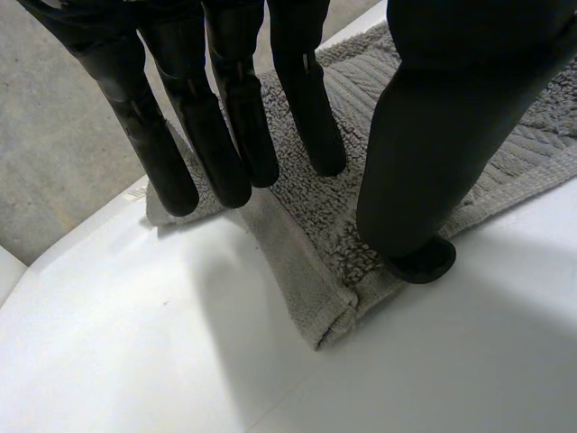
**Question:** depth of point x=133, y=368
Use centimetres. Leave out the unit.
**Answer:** 14.8

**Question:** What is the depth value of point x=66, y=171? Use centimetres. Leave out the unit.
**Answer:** 53.2

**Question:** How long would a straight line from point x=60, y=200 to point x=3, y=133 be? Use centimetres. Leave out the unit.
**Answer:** 11.5

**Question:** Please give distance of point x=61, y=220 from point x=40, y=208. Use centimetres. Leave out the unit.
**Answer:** 3.3

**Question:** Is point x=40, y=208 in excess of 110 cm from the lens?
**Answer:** no

